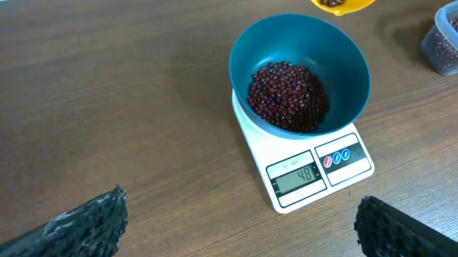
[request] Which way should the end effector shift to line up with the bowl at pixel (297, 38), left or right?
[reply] right
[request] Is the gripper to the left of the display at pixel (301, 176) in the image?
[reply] Yep.
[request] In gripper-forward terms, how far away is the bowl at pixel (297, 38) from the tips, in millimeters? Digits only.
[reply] 296
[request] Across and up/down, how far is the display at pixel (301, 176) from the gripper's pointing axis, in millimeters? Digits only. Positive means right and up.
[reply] [72, -139]
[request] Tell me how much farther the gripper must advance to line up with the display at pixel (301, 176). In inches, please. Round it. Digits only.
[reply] 7
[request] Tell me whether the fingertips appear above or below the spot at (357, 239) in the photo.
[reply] Above.
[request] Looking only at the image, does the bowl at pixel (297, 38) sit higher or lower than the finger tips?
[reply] Higher.
